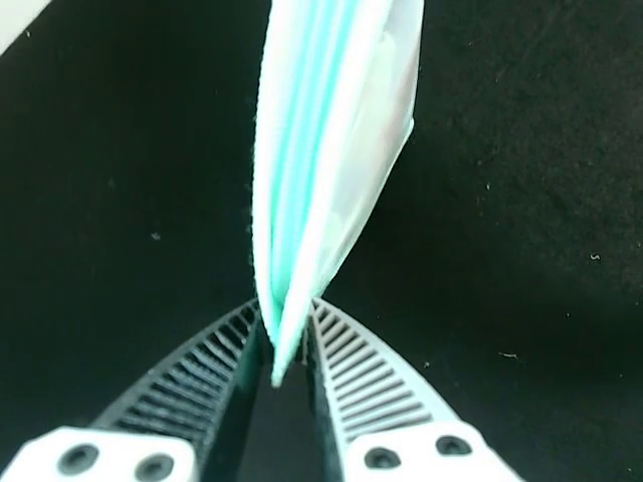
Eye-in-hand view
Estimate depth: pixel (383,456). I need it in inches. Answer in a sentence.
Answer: From the viewpoint of this photo, pixel (383,456) is 3.0 in away.
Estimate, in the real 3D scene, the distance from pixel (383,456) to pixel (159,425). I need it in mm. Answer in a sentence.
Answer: The estimated distance from pixel (159,425) to pixel (383,456) is 42 mm.
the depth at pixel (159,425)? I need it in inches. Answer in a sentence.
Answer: From the lens, pixel (159,425) is about 3.4 in away.
